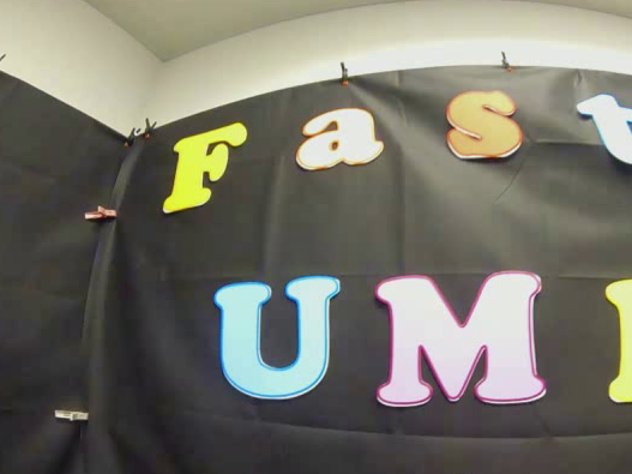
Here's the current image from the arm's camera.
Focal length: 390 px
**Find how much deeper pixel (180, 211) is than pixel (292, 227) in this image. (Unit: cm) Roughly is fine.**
17

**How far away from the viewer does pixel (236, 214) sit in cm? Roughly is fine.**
100

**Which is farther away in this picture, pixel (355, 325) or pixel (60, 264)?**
pixel (60, 264)

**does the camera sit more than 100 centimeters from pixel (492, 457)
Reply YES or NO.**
NO.

